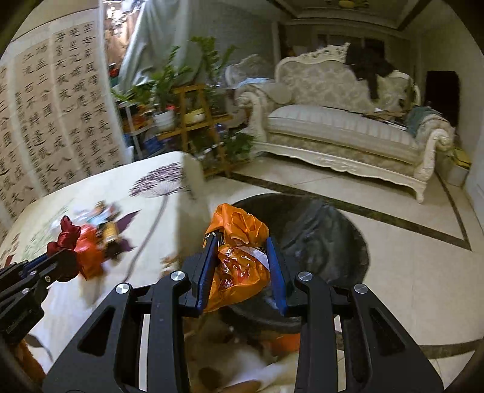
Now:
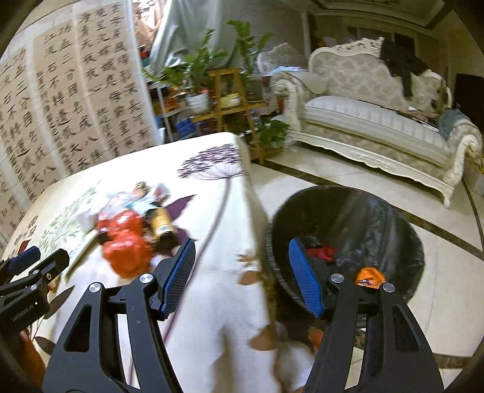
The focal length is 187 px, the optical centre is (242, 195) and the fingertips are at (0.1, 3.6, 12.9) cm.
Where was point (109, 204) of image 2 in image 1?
[74, 220]
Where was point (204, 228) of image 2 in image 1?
[141, 237]
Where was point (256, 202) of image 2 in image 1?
[193, 213]
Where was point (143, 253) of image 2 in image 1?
[94, 257]
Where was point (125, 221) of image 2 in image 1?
[83, 233]
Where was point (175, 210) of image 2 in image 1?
[123, 224]
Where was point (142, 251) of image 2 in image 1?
[93, 256]
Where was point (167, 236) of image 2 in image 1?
[113, 244]
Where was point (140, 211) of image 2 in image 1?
[95, 225]
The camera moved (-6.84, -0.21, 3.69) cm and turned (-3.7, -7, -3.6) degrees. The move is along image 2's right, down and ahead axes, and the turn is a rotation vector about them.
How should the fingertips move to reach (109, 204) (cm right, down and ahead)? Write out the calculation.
Same point in image 1: (74, 220)
Lens distortion: too large to triangulate
Depth by eye ≈ 21.0 cm
Right of the camera ≈ -18.5 cm
Down from the camera ≈ 1.3 cm
Offset = (right, down, depth) - fingertips = (-18.5, 1.3, 21.0) - (0.1, 3.6, 12.9) = (-18.6, -2.3, 8.1) cm
Between the fingers? no
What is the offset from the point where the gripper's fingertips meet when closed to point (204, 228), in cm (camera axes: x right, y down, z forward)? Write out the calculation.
Same point in image 1: (141, 237)
Lens distortion: too large to triangulate
Depth by eye ≈ 20.2 cm
Right of the camera ≈ -4.3 cm
Down from the camera ≈ 3.6 cm
Offset = (right, down, depth) - fingertips = (-4.3, 3.6, 20.2) - (0.1, 3.6, 12.9) = (-4.4, 0.0, 7.3) cm
Between the fingers? no
